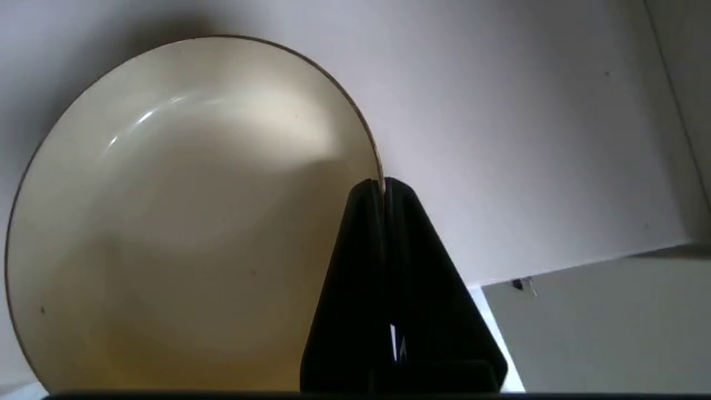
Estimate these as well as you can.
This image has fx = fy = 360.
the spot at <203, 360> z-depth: 15.0 cm.
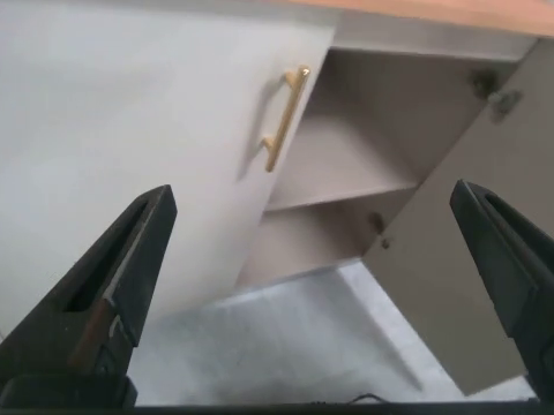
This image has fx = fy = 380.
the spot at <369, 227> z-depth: 91.4 cm.
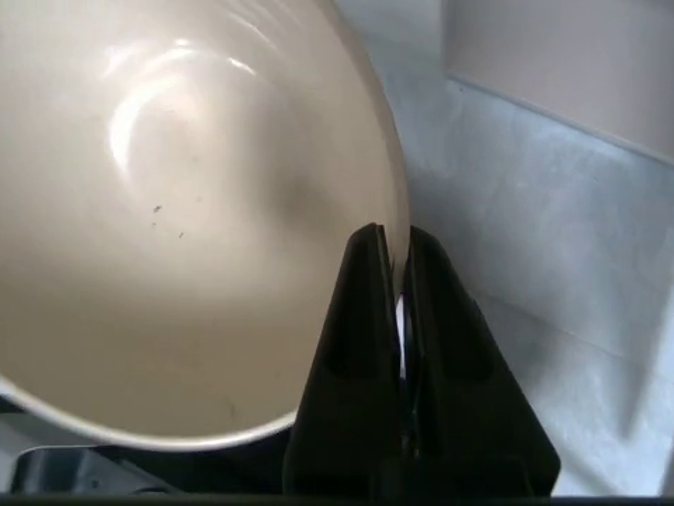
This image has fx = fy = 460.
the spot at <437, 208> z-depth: 68.5 cm.
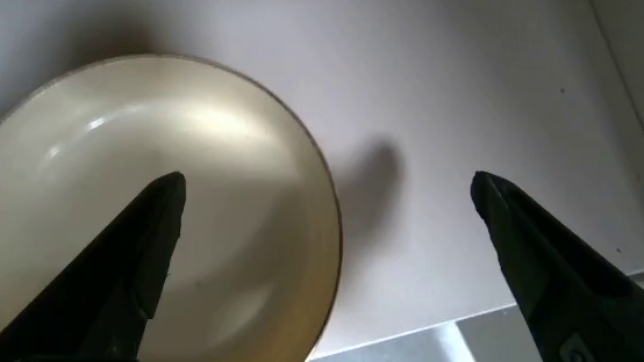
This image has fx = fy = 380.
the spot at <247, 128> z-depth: 15.9 cm.
